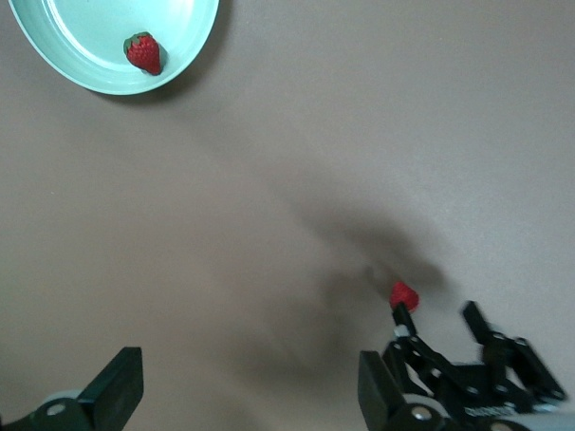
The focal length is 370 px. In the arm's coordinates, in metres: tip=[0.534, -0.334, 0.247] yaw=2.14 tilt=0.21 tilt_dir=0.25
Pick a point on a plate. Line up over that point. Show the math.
Plate: pixel (78, 35)
Spot straight below the gripper: (279, 222)
Offset right in the picture: about -0.192 m
Offset up in the picture: about 0.192 m
Picture right, in the arm's axes = (cos(yaw), sin(yaw)) = (cos(2.14), sin(2.14)) = (-0.539, 0.842)
Picture up, in the arm's axes = (-sin(yaw), cos(yaw)) = (-0.842, -0.539)
Move = offset right * picture right + offset up * picture up = -0.192 * (-0.539, 0.842) + 0.192 * (-0.842, -0.539) = (-0.058, -0.265) m
New position = tip + move = (0.534, -0.334) + (-0.058, -0.265) = (0.476, -0.599) m
Length of the move = sqrt((-0.058)^2 + (-0.265)^2) = 0.271 m
Lined up already (within 0.02 m)? 0.271 >= 0.02, so no
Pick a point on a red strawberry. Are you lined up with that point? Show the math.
Red strawberry: pixel (141, 49)
Spot straight below the gripper: (279, 222)
Offset right in the picture: about -0.121 m
Offset up in the picture: about 0.172 m
Picture right, in the arm's axes = (cos(yaw), sin(yaw)) = (cos(2.14), sin(2.14)) = (-0.539, 0.842)
Picture up, in the arm's axes = (-sin(yaw), cos(yaw)) = (-0.842, -0.539)
Move = offset right * picture right + offset up * picture up = -0.121 * (-0.539, 0.842) + 0.172 * (-0.842, -0.539) = (-0.080, -0.195) m
New position = tip + move = (0.534, -0.334) + (-0.080, -0.195) = (0.454, -0.529) m
Length of the move = sqrt((-0.080)^2 + (-0.195)^2) = 0.211 m
Lined up (within 0.02 m)? 0.211 >= 0.02, so no
